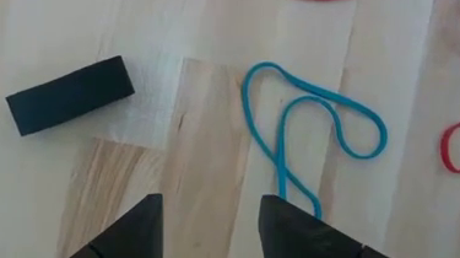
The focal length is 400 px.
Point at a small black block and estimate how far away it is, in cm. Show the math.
Position in the image: (49, 103)
Edge pixels: (14, 117), (127, 75)
Apparent size = sqrt((127 - 14)^2 + (117 - 75)^2) = 121 px
True size ≈ 5.4 cm
Distance = focal length * true size / apparent size = 400 * 5.4 / 121 = 17.9 cm
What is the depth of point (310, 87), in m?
0.21
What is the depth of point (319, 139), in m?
0.21
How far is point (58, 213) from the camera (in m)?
0.20
